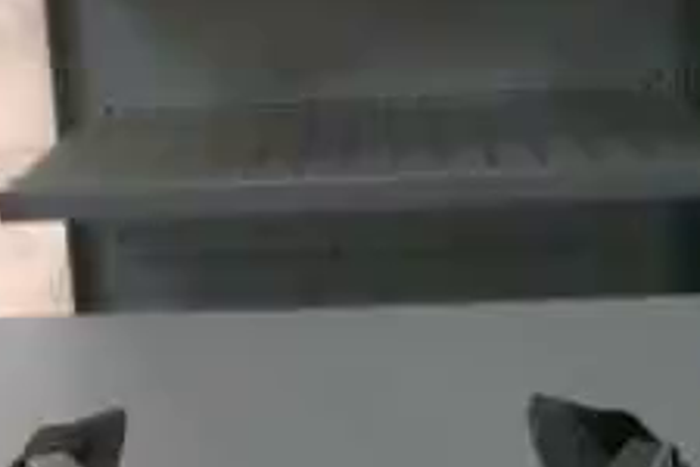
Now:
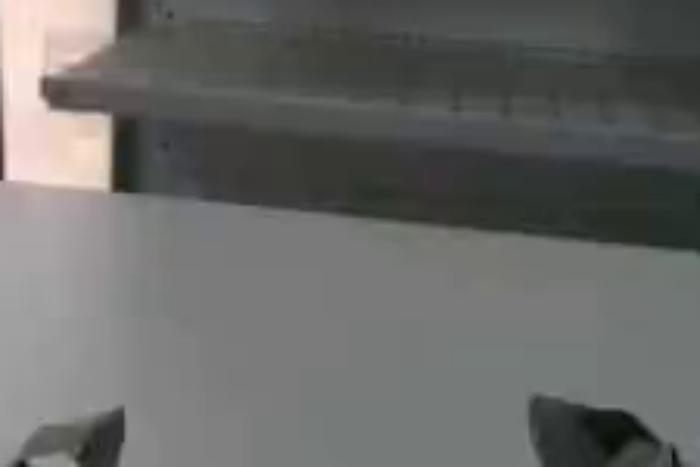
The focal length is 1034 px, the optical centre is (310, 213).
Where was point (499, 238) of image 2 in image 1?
[449, 304]
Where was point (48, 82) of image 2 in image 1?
out of view
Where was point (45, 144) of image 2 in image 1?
[1, 252]
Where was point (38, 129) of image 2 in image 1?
out of view
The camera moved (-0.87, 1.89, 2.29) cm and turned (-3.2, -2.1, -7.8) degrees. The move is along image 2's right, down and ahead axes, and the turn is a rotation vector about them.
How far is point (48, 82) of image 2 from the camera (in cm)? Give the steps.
In image 1: out of view, so can't triangulate
Depth by eye ≈ 121.5 cm
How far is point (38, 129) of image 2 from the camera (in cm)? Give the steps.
In image 1: out of view, so can't triangulate
Depth by eye ≈ 181.4 cm
